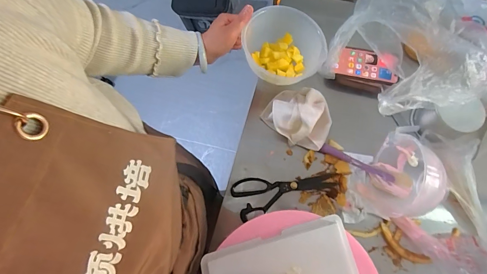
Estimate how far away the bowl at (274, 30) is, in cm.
58.3
